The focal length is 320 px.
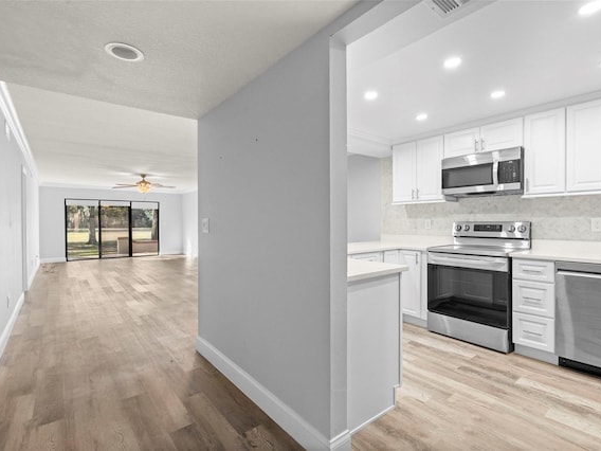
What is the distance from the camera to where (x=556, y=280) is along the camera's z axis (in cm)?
262

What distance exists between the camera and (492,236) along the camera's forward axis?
3473mm

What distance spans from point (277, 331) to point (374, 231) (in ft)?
10.0

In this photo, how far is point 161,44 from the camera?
5.54 feet

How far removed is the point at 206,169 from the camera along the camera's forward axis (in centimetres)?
276

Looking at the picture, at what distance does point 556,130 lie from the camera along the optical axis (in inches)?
115

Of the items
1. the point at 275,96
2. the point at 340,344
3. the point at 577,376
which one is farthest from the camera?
the point at 577,376

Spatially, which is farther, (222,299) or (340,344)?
(222,299)

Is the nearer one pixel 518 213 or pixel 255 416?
pixel 255 416

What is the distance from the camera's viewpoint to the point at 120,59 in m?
1.85

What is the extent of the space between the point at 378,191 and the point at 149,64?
11.5ft

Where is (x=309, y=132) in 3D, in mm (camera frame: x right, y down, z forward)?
(47, -478, 1666)

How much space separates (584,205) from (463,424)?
2398 millimetres

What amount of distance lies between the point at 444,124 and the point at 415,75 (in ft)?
4.34

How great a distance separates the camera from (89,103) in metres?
3.19

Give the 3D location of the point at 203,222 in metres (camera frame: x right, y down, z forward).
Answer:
(-0.85, -0.02, 2.82)

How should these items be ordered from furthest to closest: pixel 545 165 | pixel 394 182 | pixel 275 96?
1. pixel 394 182
2. pixel 545 165
3. pixel 275 96

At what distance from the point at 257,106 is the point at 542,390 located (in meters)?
2.76

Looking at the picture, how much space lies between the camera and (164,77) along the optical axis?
2.08 meters

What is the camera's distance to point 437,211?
160 inches

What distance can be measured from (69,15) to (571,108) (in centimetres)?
371

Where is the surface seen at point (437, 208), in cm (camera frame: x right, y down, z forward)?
(173, -22, 406)

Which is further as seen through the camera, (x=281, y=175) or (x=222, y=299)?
(x=222, y=299)
